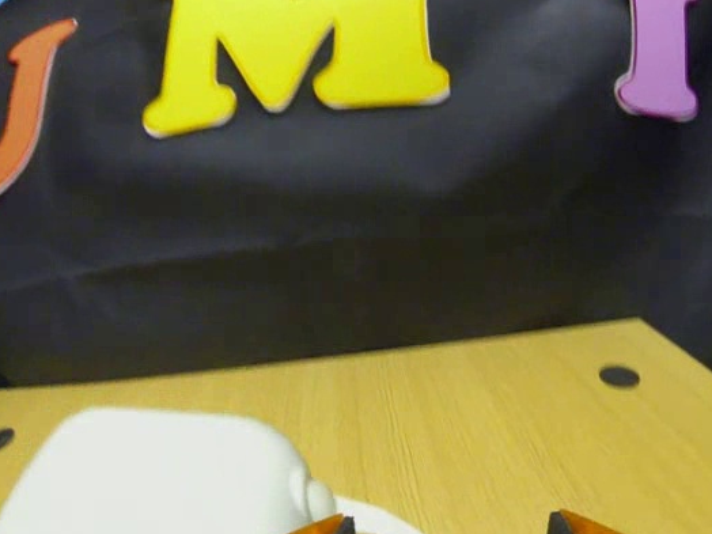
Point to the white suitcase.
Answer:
(139, 512)

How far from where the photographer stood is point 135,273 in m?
0.482

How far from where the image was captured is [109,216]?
0.463 m

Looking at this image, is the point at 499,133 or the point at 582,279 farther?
the point at 582,279

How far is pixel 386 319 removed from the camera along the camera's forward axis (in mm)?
522

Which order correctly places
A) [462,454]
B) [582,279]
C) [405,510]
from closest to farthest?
[405,510] < [462,454] < [582,279]

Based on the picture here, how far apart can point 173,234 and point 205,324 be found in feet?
0.420

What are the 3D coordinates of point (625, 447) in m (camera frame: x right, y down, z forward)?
(0.247, 0.186, 0.312)

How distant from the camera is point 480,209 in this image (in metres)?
0.477

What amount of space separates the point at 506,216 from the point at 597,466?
0.325 meters

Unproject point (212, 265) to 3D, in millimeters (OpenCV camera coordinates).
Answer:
(-166, -7, 485)

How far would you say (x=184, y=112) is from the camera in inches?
17.18

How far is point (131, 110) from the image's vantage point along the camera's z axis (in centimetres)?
43.3

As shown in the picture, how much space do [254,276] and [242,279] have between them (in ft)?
0.049

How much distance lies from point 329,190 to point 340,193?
0.012m

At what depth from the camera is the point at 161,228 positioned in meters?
0.471

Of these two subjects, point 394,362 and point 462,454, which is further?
point 394,362

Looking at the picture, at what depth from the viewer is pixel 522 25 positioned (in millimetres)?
404
